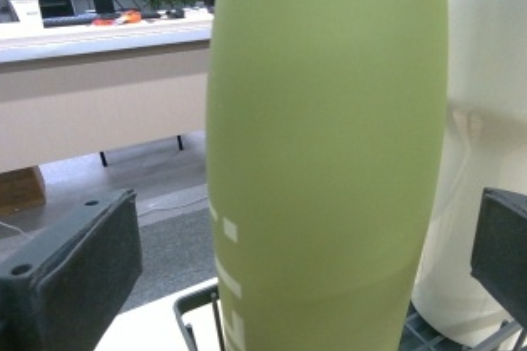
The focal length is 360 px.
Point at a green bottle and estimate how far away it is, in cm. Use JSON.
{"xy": [328, 74], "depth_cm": 7.4}
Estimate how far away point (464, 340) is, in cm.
20.5
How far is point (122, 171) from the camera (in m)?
1.905
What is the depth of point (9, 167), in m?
1.242
